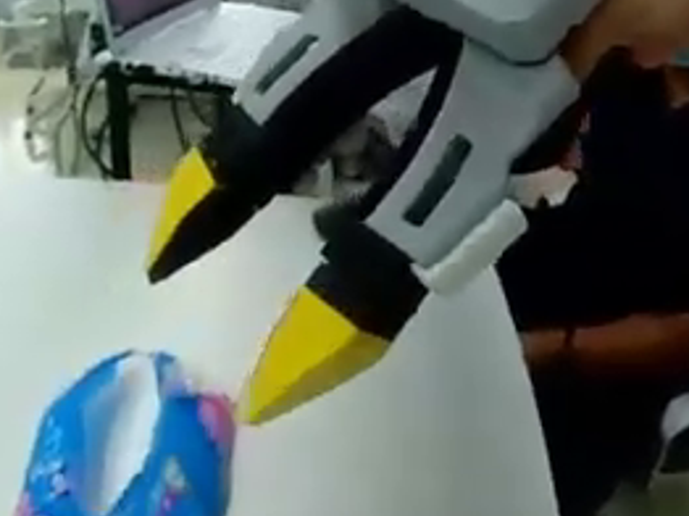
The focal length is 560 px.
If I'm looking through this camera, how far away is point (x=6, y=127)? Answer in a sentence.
It's roughly 2.394 m from the lens.
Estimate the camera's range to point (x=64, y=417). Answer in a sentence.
That's 0.256 m.
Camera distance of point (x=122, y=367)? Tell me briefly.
Maybe 0.286 m.
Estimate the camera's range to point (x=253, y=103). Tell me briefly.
Close to 0.176 m.
